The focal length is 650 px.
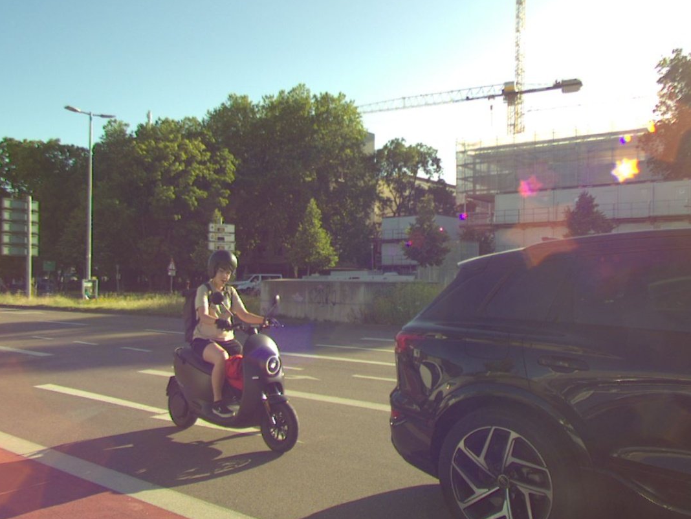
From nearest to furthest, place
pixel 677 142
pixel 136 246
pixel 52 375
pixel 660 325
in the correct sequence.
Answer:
1. pixel 660 325
2. pixel 52 375
3. pixel 677 142
4. pixel 136 246

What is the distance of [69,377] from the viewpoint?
9524mm

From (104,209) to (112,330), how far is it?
4551cm

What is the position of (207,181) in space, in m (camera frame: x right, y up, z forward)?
(-14.22, 7.80, 65.99)

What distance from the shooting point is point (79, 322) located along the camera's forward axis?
20330mm

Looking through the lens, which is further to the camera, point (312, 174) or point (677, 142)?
point (312, 174)

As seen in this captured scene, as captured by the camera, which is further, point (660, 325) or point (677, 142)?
point (677, 142)

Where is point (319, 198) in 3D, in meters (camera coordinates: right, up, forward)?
(-3.12, 7.17, 78.10)

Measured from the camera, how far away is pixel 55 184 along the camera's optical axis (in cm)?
7479

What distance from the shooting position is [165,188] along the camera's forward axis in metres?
63.7

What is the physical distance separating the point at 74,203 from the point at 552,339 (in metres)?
78.4

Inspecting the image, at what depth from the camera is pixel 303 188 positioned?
77918mm

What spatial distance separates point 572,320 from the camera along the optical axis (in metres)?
3.26

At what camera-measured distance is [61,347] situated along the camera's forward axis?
13405mm

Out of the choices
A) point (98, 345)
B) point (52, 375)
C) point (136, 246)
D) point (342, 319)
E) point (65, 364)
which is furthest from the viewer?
point (136, 246)

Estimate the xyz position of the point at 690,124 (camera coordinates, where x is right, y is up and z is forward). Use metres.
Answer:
(28.09, 10.66, 52.99)

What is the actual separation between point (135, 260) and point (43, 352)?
5425 centimetres

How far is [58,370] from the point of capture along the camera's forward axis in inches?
405

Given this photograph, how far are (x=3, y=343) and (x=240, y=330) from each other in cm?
1139

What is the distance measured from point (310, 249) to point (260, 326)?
35.3m

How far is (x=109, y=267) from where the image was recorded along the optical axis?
70.3 m

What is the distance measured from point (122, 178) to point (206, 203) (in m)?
8.44

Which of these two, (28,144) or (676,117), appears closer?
(676,117)
